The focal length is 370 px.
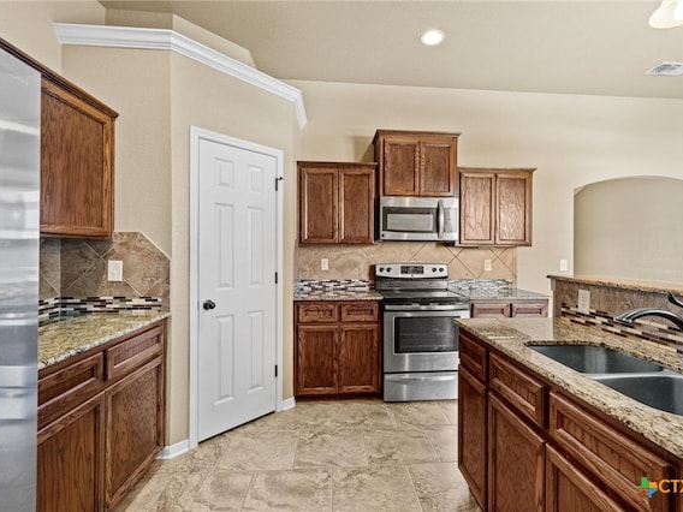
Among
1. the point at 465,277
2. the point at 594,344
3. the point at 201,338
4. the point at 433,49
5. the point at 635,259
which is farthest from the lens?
the point at 635,259

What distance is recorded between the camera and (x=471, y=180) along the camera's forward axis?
12.0ft

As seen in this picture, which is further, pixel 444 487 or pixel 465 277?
pixel 465 277

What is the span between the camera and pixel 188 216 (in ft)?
8.13

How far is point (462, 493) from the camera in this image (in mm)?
1997

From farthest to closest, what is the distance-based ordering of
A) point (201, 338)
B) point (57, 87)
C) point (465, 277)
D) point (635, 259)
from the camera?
1. point (635, 259)
2. point (465, 277)
3. point (201, 338)
4. point (57, 87)

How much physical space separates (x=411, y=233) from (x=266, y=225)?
1441 millimetres

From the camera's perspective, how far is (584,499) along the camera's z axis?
39.7 inches

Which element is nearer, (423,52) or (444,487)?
(444,487)

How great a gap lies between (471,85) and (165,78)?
3083mm

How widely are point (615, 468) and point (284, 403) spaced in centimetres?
258

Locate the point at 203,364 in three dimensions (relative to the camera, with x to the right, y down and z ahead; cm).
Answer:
(-94, 74, 256)

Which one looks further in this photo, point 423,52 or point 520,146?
point 520,146

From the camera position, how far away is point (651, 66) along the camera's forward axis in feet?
11.5

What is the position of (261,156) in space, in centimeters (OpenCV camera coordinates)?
(-62, -77, 288)

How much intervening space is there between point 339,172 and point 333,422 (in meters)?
2.19

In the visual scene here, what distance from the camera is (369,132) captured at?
398 centimetres

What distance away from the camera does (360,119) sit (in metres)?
3.97

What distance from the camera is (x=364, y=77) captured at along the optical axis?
3.82 meters

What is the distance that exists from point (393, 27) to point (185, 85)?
5.58 ft

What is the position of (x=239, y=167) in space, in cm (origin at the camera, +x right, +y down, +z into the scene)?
(-74, -65, 274)

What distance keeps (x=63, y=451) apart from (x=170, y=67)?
2.17m

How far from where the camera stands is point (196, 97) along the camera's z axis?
2520mm
